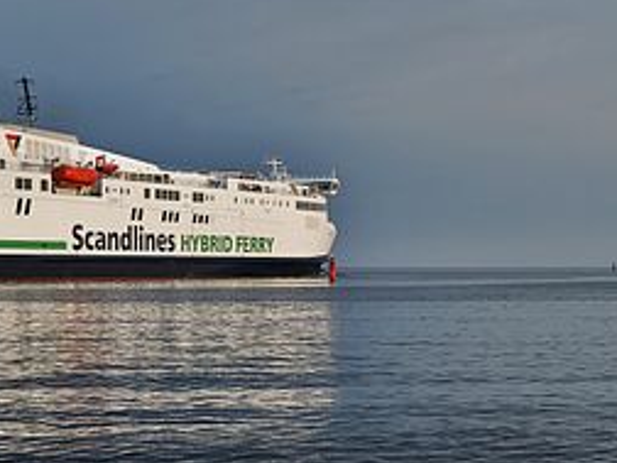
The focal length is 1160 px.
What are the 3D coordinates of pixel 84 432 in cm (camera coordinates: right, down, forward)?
(-412, 376, 2211)

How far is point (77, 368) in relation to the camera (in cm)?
3494

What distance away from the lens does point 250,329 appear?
53316mm

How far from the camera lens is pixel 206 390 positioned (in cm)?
2856

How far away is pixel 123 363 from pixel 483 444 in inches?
744

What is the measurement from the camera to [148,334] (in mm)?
49523

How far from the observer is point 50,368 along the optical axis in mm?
34525

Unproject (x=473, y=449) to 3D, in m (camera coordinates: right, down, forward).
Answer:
(2.78, 3.68, 19.28)

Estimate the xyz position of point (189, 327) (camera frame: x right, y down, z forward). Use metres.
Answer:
(-5.42, 4.49, 54.93)

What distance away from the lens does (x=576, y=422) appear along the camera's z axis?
22.4 meters

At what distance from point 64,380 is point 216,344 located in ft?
44.3

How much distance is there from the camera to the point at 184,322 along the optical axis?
192 ft

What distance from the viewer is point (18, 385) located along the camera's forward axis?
29.9 m

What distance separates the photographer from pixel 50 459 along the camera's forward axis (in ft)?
62.4

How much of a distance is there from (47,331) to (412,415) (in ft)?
96.8
